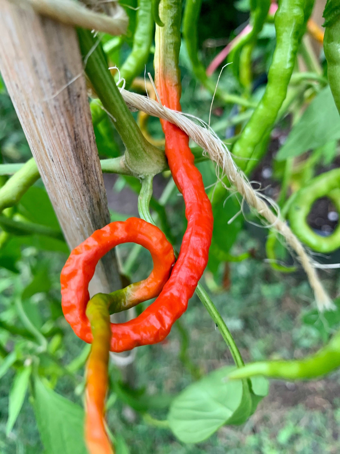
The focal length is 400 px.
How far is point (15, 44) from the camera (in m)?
0.126
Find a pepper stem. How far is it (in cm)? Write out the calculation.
Location: (119, 110)
Edges: (78, 28), (152, 174)
Size in the image = sqrt((152 - 78)**2 + (174 - 28)**2) = 164 px
True size ~ 6.5 cm
Depth = focal length * true size / size in the image = 400 * 6.5 / 164 = 15.9 cm
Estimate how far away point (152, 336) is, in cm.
14.5
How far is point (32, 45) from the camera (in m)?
0.125
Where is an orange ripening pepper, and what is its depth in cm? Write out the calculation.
Location: (130, 294)
Edges: (113, 223), (130, 349)
Size in the image = sqrt((130 - 113)**2 + (349 - 223)**2) = 127 px
True size ~ 4.7 cm
Depth = focal length * true size / size in the image = 400 * 4.7 / 127 = 14.8 cm
